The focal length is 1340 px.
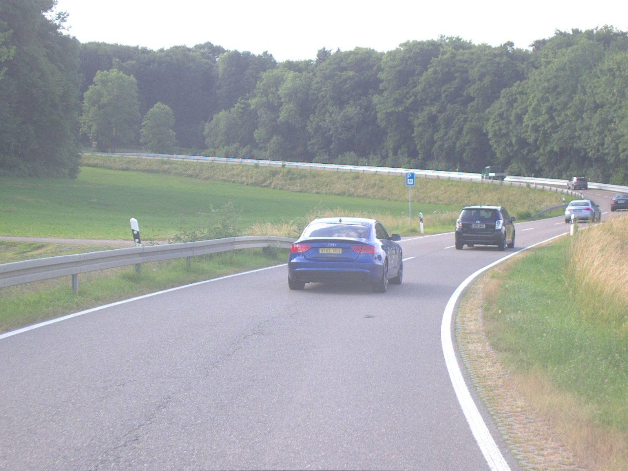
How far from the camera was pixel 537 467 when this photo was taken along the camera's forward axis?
8.33 meters

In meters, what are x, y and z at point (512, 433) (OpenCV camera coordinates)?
(1.43, 1.41, 9.70)

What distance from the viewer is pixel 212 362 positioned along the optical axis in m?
13.2

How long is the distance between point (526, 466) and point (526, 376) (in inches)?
182

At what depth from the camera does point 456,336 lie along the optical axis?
666 inches

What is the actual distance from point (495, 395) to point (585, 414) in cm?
132

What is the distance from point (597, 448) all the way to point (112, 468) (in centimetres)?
323

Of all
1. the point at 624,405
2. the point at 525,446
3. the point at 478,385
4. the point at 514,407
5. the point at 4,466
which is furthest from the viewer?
the point at 478,385

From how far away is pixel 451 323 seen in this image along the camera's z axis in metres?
18.7

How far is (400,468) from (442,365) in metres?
5.78

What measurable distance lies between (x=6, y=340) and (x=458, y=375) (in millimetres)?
5039

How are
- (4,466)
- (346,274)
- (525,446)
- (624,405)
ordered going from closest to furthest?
1. (4,466)
2. (525,446)
3. (624,405)
4. (346,274)

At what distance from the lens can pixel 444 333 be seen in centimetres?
1735

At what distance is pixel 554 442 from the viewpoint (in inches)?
367

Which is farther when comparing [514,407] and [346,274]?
[346,274]

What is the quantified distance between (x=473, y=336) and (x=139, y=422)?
815cm

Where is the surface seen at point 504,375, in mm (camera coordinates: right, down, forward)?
(1844, 1353, 13087)

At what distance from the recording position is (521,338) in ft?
54.2

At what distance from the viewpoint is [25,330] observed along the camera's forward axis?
15.7m

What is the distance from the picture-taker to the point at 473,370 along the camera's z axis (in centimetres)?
1345

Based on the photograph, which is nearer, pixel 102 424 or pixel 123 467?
pixel 123 467

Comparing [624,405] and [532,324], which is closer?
[624,405]

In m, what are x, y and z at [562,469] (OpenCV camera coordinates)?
(1.53, 1.43, 8.29)
